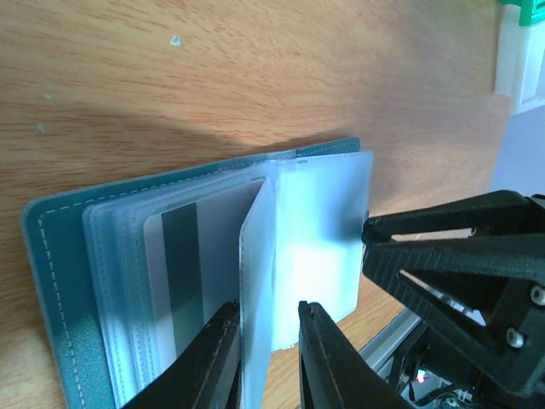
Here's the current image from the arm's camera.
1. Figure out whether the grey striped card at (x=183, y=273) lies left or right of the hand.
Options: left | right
left
